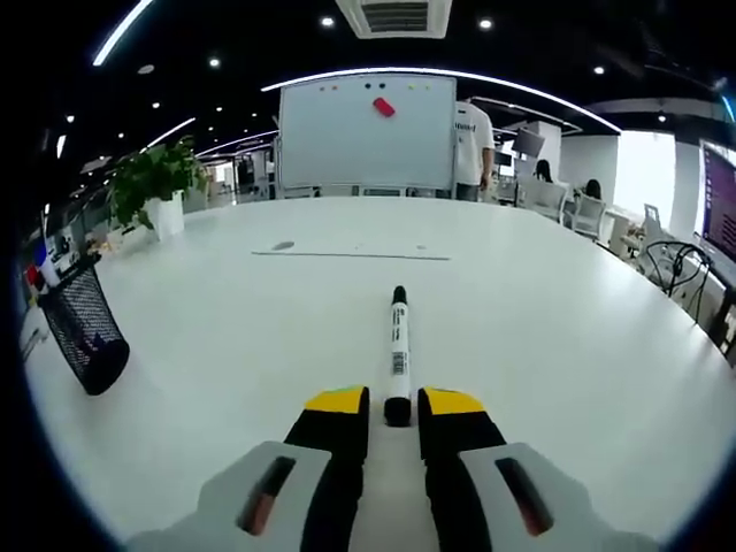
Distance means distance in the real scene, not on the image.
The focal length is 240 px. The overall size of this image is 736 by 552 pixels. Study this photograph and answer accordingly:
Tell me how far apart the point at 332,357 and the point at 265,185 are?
17.229 feet

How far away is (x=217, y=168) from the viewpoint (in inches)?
166.88

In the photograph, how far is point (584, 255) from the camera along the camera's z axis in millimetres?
363

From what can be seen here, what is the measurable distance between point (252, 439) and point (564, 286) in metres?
0.342

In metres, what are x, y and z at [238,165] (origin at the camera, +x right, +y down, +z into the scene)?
(-3.281, -2.615, 4.237)

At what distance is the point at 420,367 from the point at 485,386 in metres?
0.045

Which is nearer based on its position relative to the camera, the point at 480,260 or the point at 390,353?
the point at 390,353

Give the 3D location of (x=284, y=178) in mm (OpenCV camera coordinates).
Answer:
(-541, -554, 1141)

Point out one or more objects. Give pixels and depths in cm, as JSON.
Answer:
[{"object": "whiteboard", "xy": [366, 133], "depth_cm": 101.5}]

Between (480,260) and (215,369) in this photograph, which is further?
(480,260)

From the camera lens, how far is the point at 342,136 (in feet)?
3.373

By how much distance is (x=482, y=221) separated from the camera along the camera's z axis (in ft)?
1.781

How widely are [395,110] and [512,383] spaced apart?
1201mm

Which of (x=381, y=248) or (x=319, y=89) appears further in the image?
(x=319, y=89)

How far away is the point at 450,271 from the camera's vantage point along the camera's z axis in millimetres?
280

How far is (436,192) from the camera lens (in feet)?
3.729

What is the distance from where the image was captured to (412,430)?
0.108 m

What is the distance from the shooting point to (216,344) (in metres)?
0.157
